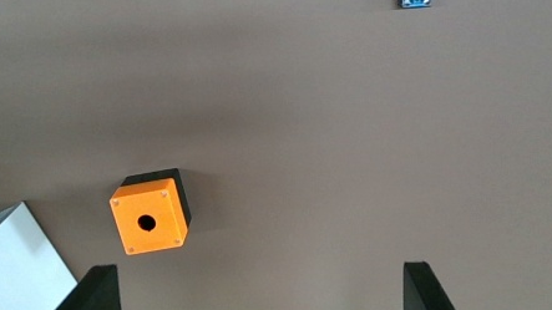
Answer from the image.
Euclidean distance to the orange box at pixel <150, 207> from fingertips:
0.443 meters.
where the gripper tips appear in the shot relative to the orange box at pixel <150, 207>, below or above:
Below.
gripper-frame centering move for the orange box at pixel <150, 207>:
Left by 0.155 meters, down by 0.118 meters.
